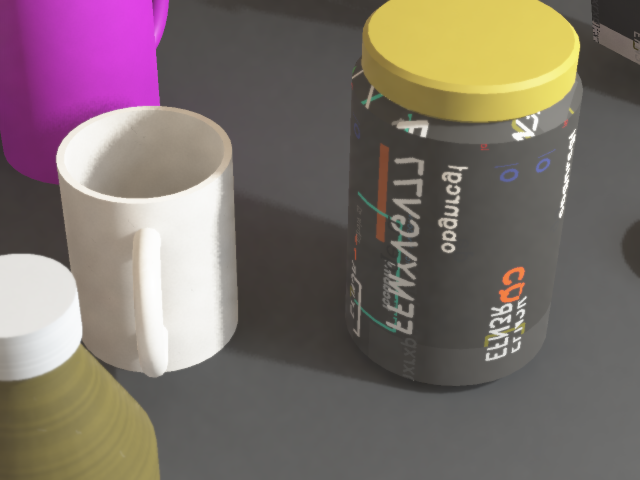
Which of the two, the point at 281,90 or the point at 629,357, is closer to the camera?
the point at 629,357

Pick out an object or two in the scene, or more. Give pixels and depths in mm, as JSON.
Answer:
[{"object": "jar", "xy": [458, 184], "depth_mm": 468}]

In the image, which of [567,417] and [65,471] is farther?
[567,417]

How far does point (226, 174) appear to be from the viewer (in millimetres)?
508

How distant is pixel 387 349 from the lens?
0.527m

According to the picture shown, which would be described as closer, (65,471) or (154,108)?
(65,471)

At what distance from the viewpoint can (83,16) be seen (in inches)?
23.23

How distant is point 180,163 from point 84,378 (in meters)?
0.243

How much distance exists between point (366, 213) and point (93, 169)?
0.119 m

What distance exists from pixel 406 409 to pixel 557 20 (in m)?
0.160

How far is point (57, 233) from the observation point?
612 millimetres

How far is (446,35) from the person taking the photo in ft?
1.562

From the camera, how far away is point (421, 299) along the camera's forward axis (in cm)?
50.3

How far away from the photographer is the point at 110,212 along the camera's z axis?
0.492 metres

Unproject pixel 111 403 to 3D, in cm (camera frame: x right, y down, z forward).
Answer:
(-5.1, 4.0, 32.6)

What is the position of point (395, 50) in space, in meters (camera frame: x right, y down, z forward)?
(0.026, -0.066, 0.467)

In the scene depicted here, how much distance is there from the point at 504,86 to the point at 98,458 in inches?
7.98

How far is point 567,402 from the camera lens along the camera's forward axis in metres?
0.528
